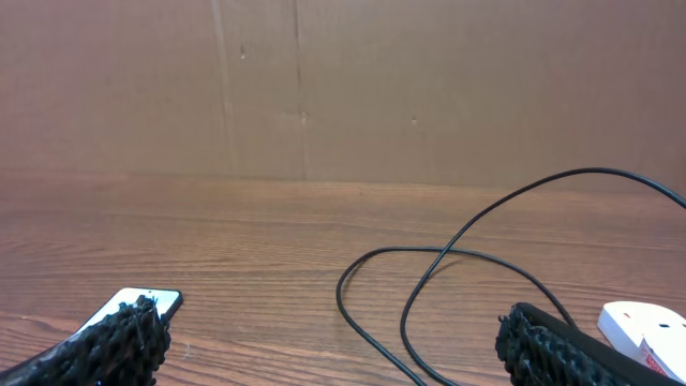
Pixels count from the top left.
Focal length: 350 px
Q: By how much, and which way, is the phone off to the side of the gripper? A rough figure will do.
A: 7 in to the left
Q: What's the forward offset of the phone from the fingertips along the tool axis? A rough figure will do.
A: 8 in
